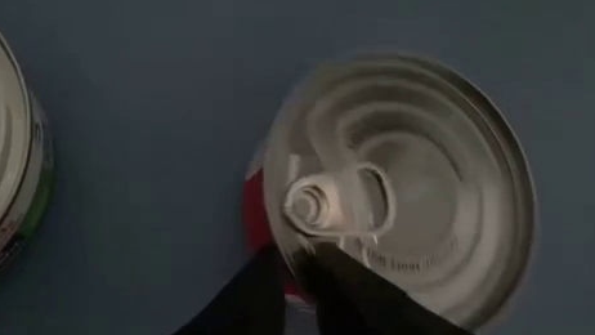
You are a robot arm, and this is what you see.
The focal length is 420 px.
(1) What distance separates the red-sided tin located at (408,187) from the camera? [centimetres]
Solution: Its depth is about 12 centimetres.
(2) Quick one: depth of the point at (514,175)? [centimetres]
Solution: Around 12 centimetres.
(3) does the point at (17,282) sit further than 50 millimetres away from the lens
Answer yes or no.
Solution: Yes.
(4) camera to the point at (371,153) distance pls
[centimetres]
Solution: The depth is 12 centimetres.
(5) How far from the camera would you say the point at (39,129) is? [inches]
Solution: That's 4 inches.
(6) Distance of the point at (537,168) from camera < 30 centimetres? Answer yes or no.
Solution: Yes.
